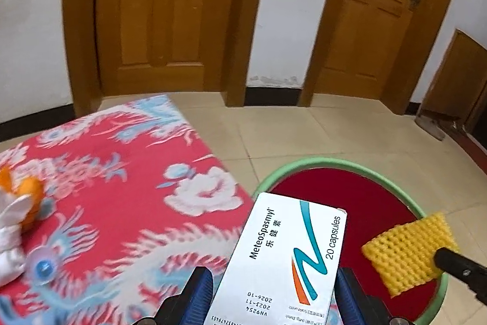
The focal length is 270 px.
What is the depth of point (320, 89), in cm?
178.7
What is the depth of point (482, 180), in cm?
157.0
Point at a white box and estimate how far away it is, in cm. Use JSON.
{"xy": [271, 304], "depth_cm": 10.1}
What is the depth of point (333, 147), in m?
1.37
